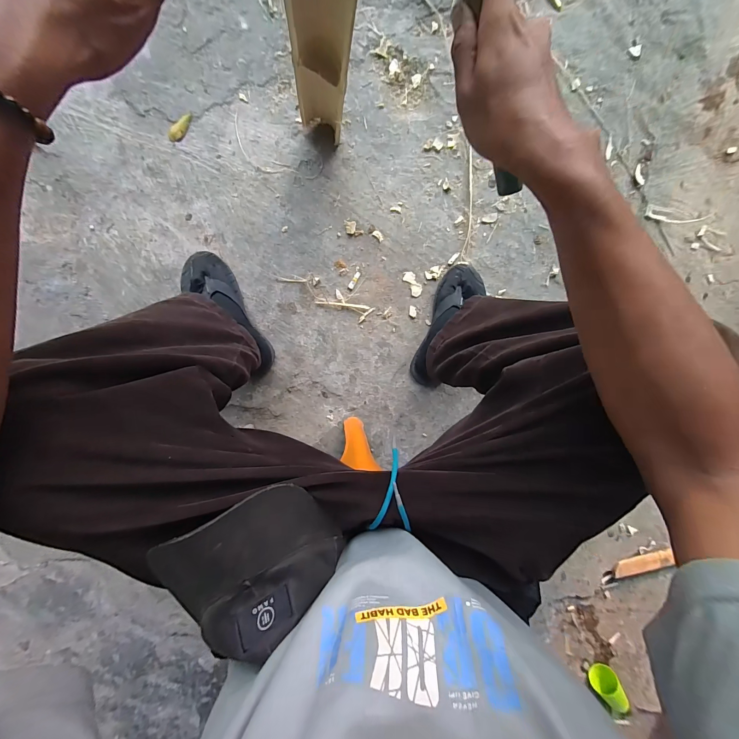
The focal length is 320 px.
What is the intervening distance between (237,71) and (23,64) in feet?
2.339

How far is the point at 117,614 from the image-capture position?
0.805 metres

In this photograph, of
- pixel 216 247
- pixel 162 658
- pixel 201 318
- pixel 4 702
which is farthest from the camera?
pixel 162 658

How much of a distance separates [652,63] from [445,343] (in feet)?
2.761

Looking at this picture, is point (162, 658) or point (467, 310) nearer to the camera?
point (467, 310)

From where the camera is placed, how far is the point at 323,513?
0.330 meters

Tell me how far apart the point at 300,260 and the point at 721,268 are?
103.4 cm

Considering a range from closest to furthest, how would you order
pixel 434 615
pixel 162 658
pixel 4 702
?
pixel 4 702 < pixel 434 615 < pixel 162 658

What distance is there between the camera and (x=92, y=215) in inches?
26.94

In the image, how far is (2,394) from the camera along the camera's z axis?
19.8cm

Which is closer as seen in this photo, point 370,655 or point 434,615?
point 370,655

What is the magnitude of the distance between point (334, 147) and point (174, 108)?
13.28 inches

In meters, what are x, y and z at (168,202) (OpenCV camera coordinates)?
(-0.436, -0.363, 0.697)

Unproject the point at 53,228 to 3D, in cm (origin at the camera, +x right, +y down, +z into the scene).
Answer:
(-67.6, -30.2, 68.7)

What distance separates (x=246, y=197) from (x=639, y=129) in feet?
3.051

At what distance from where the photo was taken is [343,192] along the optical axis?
719 mm

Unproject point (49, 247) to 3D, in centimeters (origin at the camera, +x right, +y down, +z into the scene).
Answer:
(-67.8, -25.8, 68.2)

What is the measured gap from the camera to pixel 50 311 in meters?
0.688

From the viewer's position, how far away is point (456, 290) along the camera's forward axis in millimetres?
718

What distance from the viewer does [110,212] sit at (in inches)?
27.08

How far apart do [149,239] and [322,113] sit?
1.506ft

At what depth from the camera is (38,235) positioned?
0.687 meters

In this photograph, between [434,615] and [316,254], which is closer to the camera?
[434,615]
